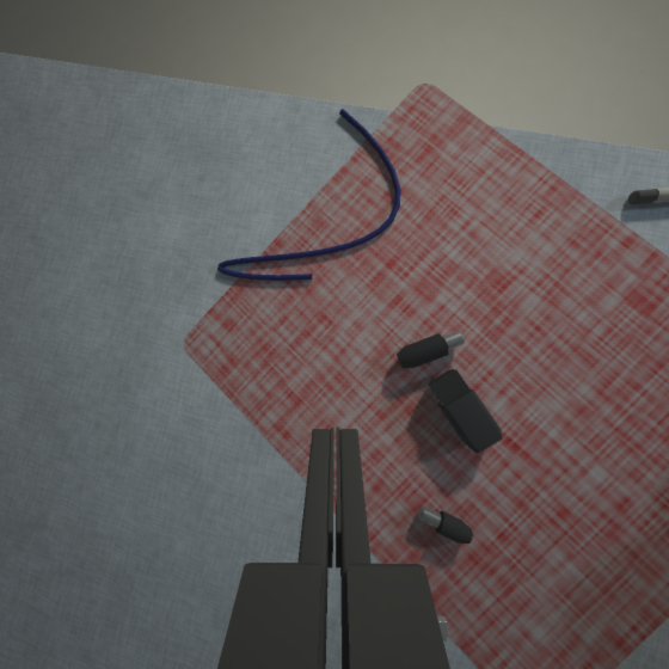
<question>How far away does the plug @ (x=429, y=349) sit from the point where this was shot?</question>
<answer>19.6 centimeters.</answer>
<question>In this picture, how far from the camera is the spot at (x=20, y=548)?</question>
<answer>24.3 centimeters.</answer>
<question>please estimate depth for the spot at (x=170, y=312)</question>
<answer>24.1 centimeters.</answer>
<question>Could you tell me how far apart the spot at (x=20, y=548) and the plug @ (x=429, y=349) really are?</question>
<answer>37.1 centimeters.</answer>
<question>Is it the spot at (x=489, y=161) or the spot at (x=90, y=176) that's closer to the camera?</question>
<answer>The spot at (x=489, y=161).</answer>
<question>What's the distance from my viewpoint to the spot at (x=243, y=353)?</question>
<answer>23.0 centimeters.</answer>
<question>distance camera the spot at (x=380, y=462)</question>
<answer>21.0 centimeters.</answer>
